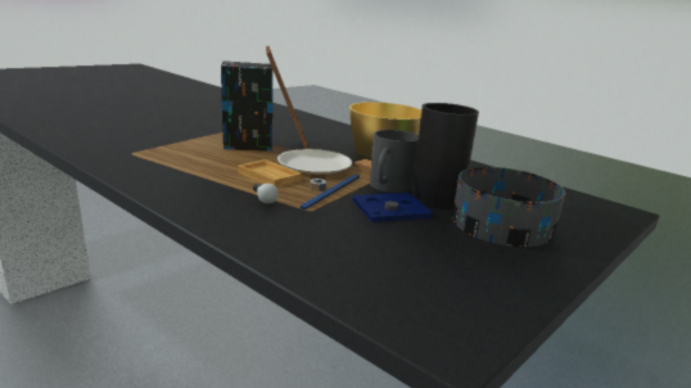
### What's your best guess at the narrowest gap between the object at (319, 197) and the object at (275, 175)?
~6.8 cm

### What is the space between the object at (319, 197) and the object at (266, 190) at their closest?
~3.8 cm

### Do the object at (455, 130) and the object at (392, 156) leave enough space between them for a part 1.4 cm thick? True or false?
false

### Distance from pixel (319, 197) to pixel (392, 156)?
~14.7 cm

